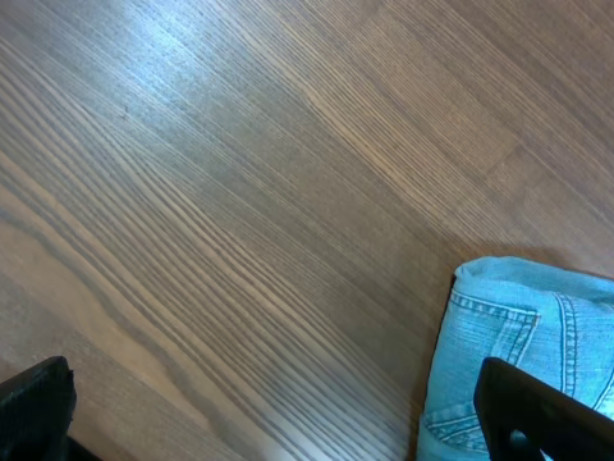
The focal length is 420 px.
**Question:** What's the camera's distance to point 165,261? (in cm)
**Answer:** 34.4

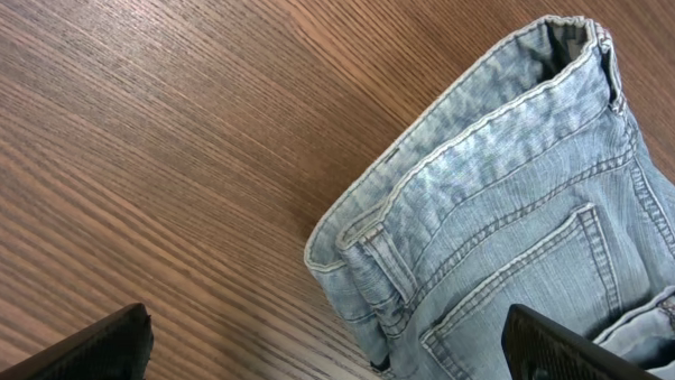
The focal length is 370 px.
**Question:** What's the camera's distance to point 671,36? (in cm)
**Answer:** 24.5

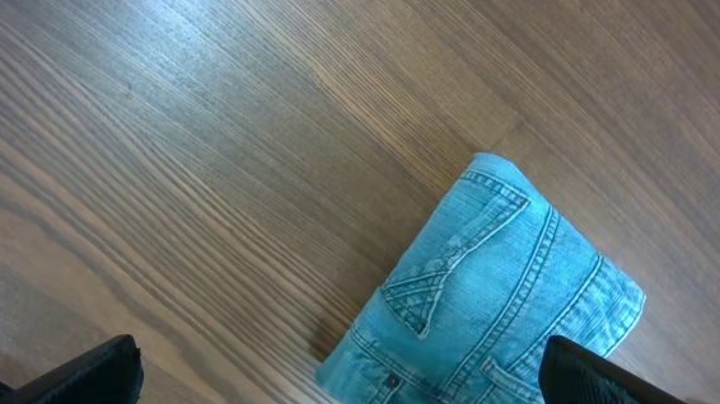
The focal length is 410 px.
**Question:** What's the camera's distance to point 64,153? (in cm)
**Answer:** 31.2

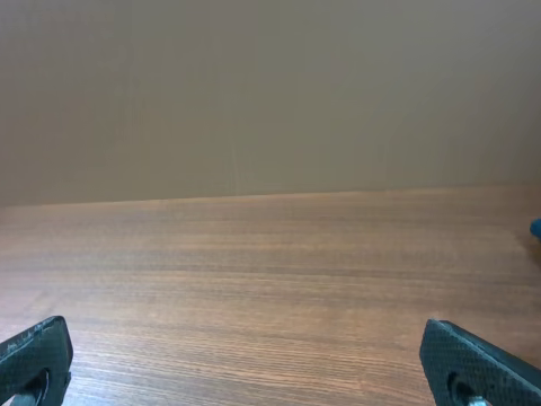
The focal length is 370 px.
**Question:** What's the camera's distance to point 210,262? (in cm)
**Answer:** 48.1

